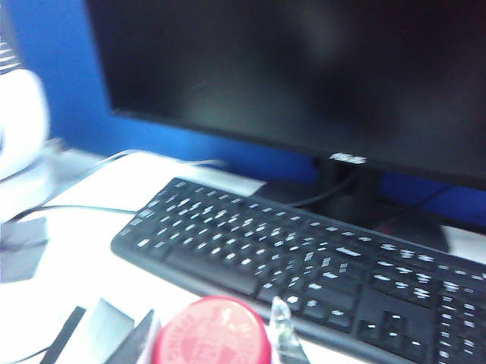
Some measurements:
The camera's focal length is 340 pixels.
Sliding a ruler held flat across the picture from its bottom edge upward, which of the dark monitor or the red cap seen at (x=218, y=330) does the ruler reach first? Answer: The red cap.
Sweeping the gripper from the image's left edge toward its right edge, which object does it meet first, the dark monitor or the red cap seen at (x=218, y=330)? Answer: The red cap.
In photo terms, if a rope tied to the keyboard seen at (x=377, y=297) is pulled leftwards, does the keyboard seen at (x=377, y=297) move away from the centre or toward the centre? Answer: Toward the centre.
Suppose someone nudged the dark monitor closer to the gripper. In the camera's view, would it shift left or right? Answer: Left.
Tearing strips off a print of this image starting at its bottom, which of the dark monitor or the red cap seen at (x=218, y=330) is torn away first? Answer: The red cap.
